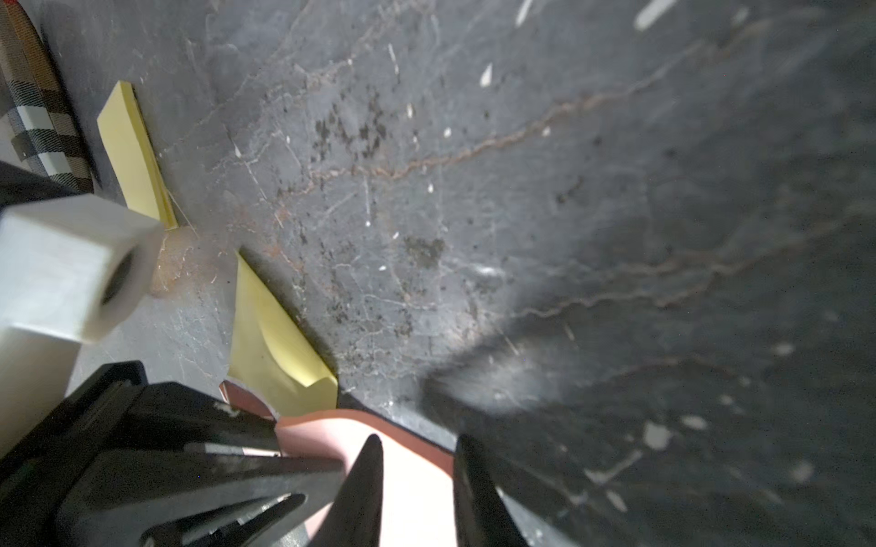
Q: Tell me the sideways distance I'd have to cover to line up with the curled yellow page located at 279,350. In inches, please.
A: Just about 2.7in left.
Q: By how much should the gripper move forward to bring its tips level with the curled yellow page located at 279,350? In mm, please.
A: Around 51mm forward.
